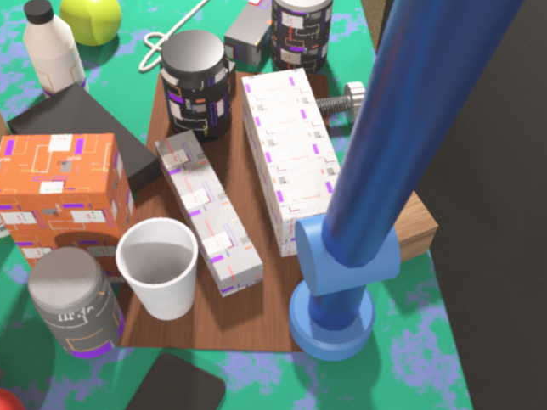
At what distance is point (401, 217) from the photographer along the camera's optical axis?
2.117 ft

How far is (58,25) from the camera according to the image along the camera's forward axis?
0.719 metres

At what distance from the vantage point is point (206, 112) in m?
0.713

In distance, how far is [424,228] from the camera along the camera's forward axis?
0.638 meters

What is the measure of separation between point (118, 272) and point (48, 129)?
8.09 inches

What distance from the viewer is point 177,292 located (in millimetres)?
576

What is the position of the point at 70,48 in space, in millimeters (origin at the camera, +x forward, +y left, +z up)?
(739, 236, 181)

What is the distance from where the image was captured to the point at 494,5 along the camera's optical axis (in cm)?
23.1

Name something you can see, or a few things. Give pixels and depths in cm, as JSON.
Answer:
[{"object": "bottle", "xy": [52, 48], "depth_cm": 72.0}, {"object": "can", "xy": [301, 30], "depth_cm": 76.0}, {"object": "cup", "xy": [159, 264], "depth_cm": 63.8}, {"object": "jar", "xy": [197, 84], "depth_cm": 67.9}]

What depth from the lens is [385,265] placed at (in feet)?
1.613

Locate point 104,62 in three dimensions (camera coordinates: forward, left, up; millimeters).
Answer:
(840, 223, 188)

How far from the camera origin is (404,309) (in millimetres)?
645

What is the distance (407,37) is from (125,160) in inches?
19.47

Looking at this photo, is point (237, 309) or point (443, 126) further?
point (237, 309)

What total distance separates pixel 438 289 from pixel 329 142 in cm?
19.1

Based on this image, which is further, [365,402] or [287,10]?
[287,10]

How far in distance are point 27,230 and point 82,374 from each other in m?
0.147
